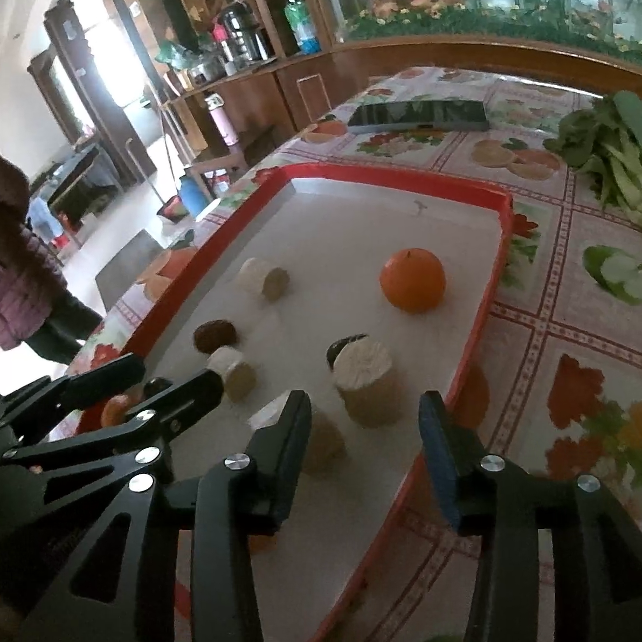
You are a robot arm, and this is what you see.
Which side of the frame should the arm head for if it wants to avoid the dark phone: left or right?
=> left
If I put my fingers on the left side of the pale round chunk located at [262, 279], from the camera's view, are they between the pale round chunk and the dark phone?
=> no
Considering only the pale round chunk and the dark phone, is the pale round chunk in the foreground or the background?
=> the foreground
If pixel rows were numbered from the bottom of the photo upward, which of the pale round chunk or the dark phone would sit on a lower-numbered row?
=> the pale round chunk
